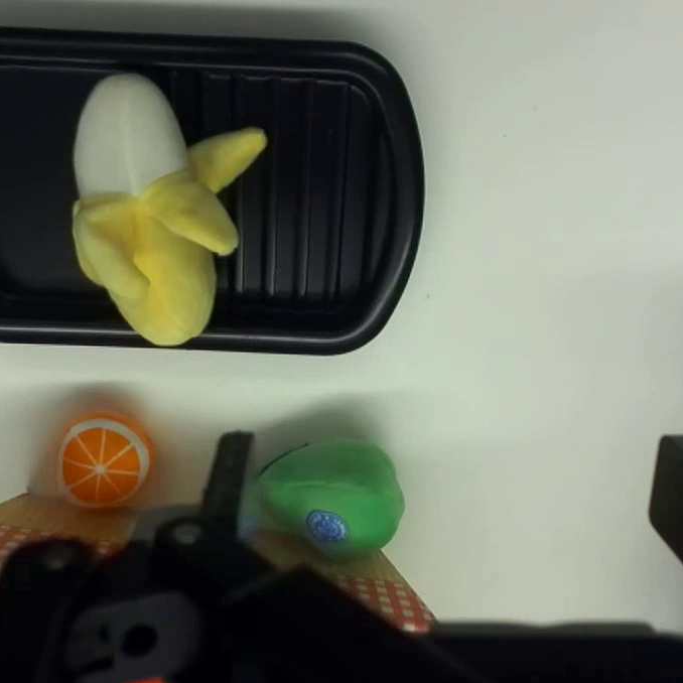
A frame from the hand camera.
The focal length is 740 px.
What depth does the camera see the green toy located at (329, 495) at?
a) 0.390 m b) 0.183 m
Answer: a) 0.390 m
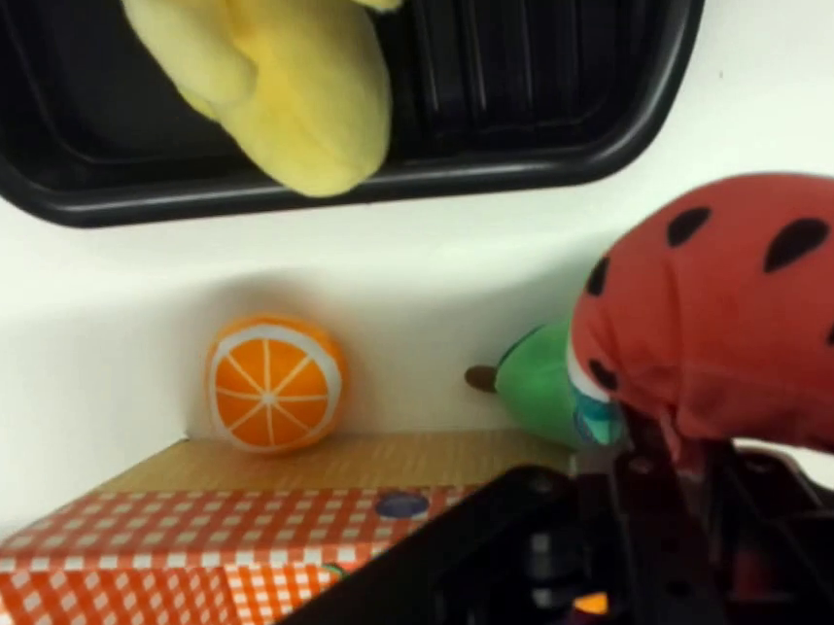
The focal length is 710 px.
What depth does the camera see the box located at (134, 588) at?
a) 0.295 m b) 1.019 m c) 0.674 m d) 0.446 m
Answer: a) 0.295 m
